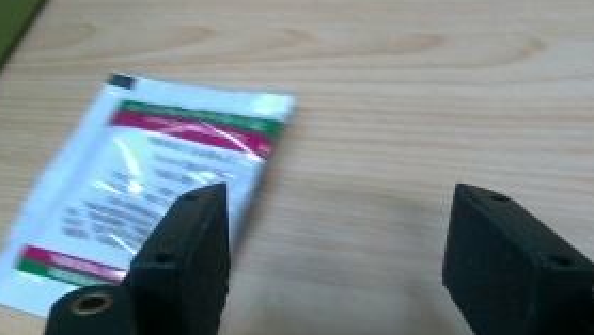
Prompt: Which of these is closer to the viewer: point (530, 165) or point (548, 295)? Reply in plain English.
Response: Between point (530, 165) and point (548, 295), the one more in the foreground is point (548, 295).

Prompt: Along the viewing direction, how far away is point (351, 20)? Reply in plain English.
Response: Point (351, 20) lies at roughly 17.7 centimeters from the camera.

Prompt: what is distance between point (214, 176) and point (530, 165)
Reply in plain English.
Response: From point (214, 176) to point (530, 165) it is 9.1 centimeters.

Prompt: what's the real distance point (270, 269) to point (69, 276)
Reply in plain English.
Response: The straight-line distance between point (270, 269) and point (69, 276) is 5.5 centimeters.

Prompt: How far is it from point (351, 20) over to point (548, 295)? Reply in plain English.
Response: The distance of point (351, 20) from point (548, 295) is about 13.4 centimeters.

Prompt: Where along the depth axis is point (214, 176), counting from the camera? Reply in plain English.
Response: Looking through the camera, point (214, 176) is about 13.6 centimeters away.

Prompt: Please report the distance between the lens and point (16, 240). Reply in plain English.
Response: In this image, the depth of point (16, 240) is roughly 13.3 centimeters.

